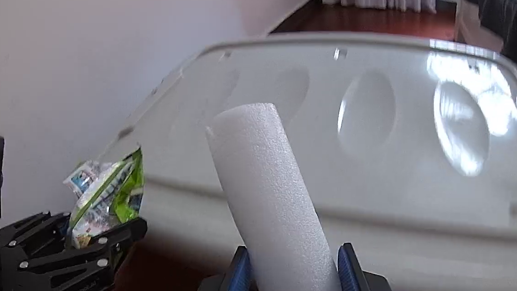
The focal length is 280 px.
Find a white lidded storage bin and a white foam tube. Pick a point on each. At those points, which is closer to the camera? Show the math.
White lidded storage bin: at (384, 153), depth ≈ 27.7 cm
White foam tube: at (275, 216), depth ≈ 11.2 cm
Depths: 11.2 < 27.7
Closer to the camera: white foam tube
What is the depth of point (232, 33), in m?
1.00
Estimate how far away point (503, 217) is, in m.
0.20
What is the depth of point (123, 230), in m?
0.17
